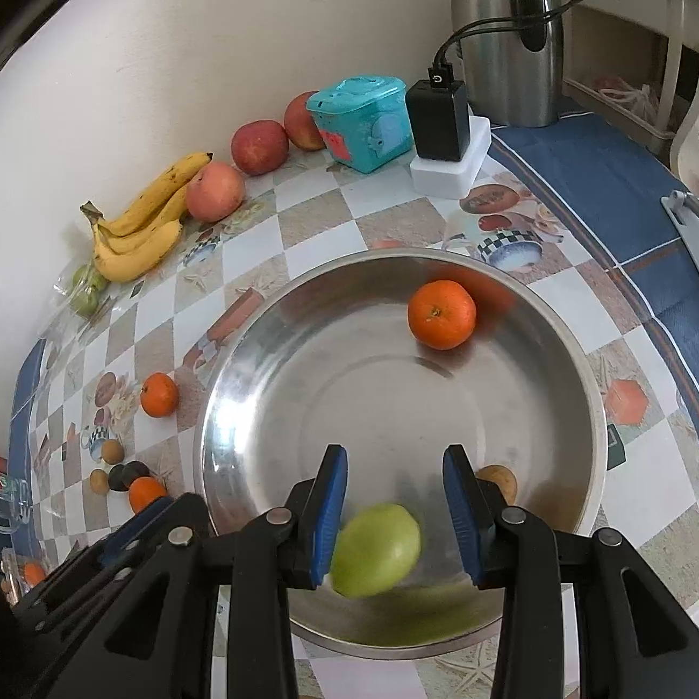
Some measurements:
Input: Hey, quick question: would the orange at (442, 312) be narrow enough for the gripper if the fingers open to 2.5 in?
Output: Yes.
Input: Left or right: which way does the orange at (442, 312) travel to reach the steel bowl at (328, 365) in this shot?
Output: Left.
